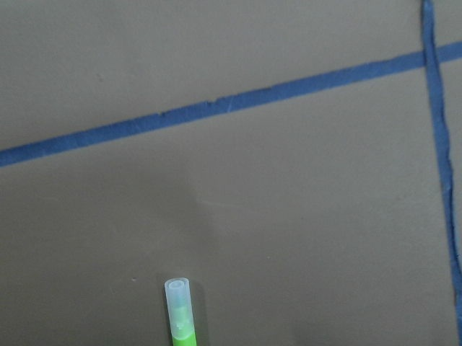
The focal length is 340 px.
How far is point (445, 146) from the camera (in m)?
0.216
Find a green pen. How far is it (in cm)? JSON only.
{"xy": [181, 313], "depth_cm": 22.9}
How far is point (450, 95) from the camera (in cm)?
20.9
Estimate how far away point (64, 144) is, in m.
0.209
